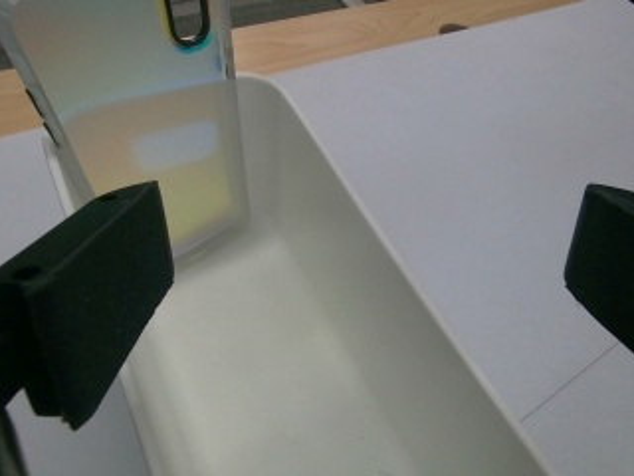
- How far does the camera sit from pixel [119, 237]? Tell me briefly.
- 7.7 cm.
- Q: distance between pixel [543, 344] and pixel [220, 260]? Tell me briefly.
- The distance is about 19.3 cm.
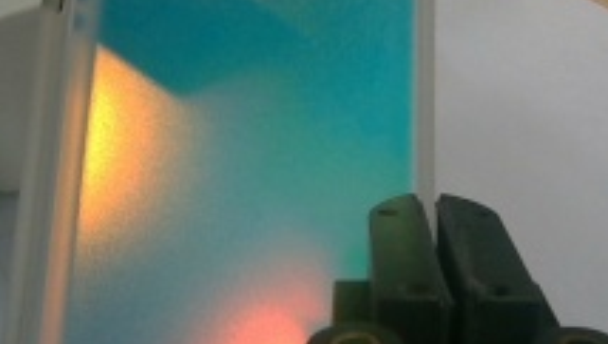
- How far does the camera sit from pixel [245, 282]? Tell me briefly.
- 10.8 cm.
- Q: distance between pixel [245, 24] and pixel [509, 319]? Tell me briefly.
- The distance is about 7.8 cm.
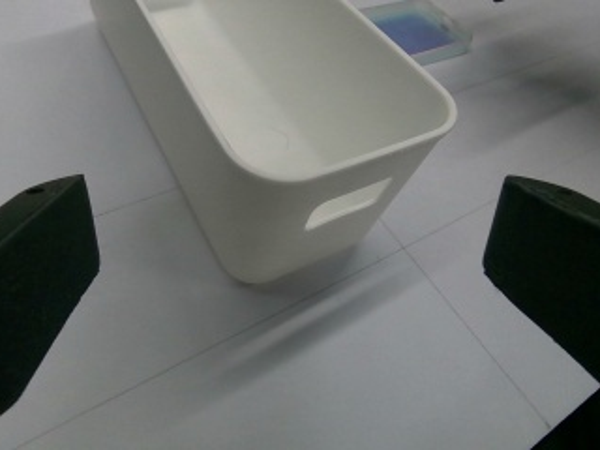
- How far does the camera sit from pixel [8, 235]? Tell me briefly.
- 6.1 cm.
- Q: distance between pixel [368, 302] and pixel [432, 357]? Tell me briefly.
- The distance is about 4.0 cm.
